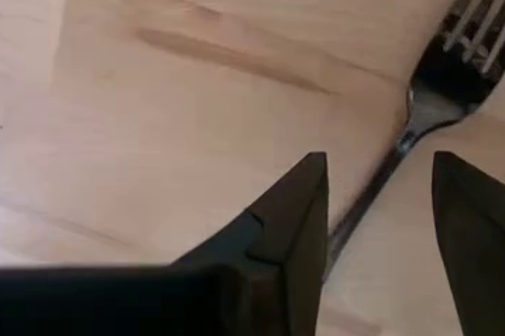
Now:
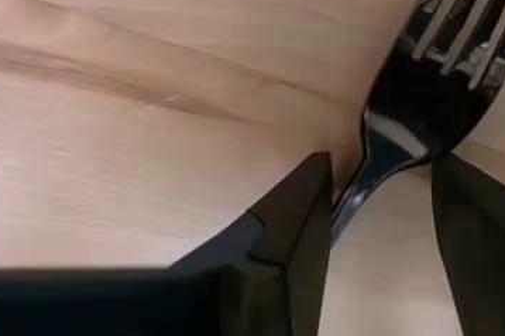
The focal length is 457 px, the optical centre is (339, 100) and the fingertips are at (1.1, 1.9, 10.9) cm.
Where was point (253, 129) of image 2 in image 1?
[334, 98]
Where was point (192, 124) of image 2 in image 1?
[295, 94]
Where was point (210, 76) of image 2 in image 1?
[309, 62]
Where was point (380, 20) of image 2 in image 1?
[424, 25]
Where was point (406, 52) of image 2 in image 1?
[441, 48]
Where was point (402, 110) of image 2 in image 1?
[436, 86]
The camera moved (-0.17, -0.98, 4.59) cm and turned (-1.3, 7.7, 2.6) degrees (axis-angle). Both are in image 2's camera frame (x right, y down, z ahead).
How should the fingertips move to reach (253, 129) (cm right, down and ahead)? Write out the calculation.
In image 1: (334, 98)
Lens distortion: small
With the camera's turn undone = (334, 98) rotated by (1.3, -7.7, -2.6) degrees = (272, 89)
Parallax in y = 89 - 129 = -40 px
Pixels from centre = 89 - 100 = -11 px
Depth = (focal length * move down - pixels from centre * move ahead) / parallax = (457 * (-0.98) - (-11) * 4.59) / (-40) = (-447.86 - (-50.49)) / (-40) = -397.37 / (-40) = 9.9 cm
Right of the camera = (x - centre x) * depth / focal length = (253 - 339) * 9.9 / 457 = -1.9 cm
Down from the camera = (y - centre y) * depth / focal length = (129 - 100) * 9.9 / 457 = 0.6 cm
From the fingertips = (right, down, depth) - fingertips = (-1.9, 0.6, 9.9) - (1.1, 1.9, 10.9) = (-3.0, -1.3, -1.0) cm
Between the fingers? maybe
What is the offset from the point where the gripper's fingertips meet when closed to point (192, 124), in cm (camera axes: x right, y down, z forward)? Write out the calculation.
In image 1: (295, 94)
Lens distortion: small
With the camera's turn undone = (295, 94) rotated by (1.3, -7.7, -2.6) degrees = (231, 87)
Parallax in x = 231 - 192 = 39 px
Pixels from centre = 231 - 339 = -108 px
Depth = (focal length * move right - pixels from centre * move ahead) / parallax = (457 * (-0.17) - (-108) * 4.59) / 39 = (-77.69 - (-495.72)) / 39 = 418.03 / 39 = 10.7 cm
Right of the camera = (x - centre x) * depth / focal length = (192 - 339) * 10.7 / 457 = -3.4 cm
Down from the camera = (y - centre y) * depth / focal length = (124 - 100) * 10.7 / 457 = 0.6 cm
From the fingertips = (right, down, depth) - fingertips = (-3.4, 0.6, 10.7) - (1.1, 1.9, 10.9) = (-4.5, -1.3, -0.2) cm
Between the fingers? maybe
